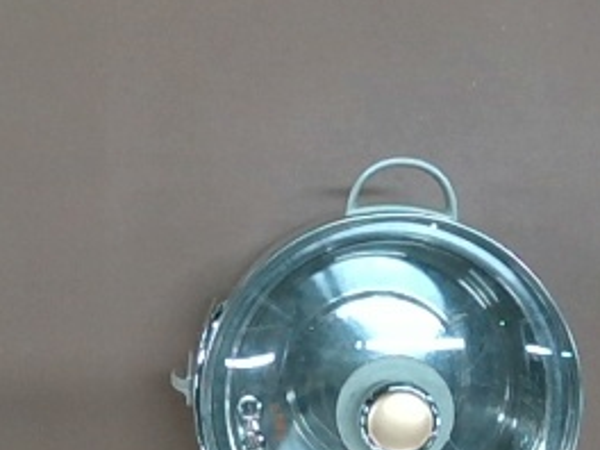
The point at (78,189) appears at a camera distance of 68 centimeters.
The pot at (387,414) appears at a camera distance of 49 centimeters.
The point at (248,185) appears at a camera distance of 68 centimeters.
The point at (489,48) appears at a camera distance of 68 centimeters.
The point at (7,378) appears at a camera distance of 68 centimeters.
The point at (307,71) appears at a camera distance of 68 centimeters.
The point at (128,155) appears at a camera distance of 68 centimeters.
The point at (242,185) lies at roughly 68 centimeters from the camera.
